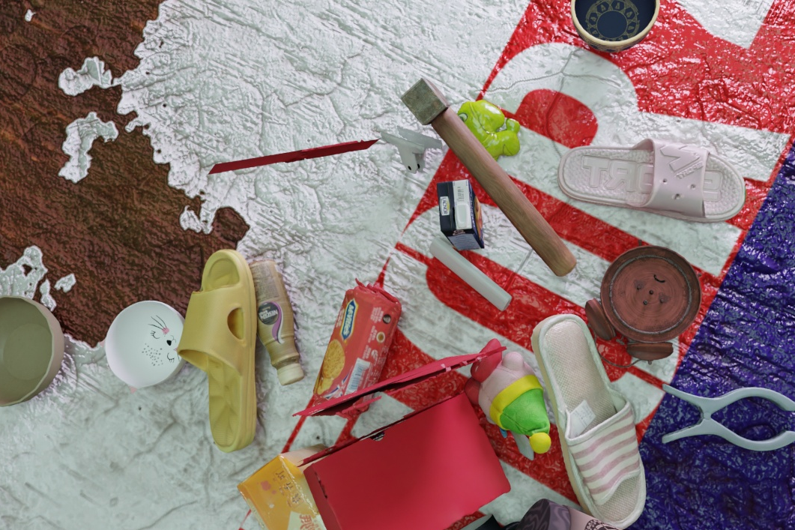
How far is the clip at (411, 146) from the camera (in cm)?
92.4
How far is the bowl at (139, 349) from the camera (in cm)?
93.5
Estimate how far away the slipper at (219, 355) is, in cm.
88.4
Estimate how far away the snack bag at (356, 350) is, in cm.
88.8
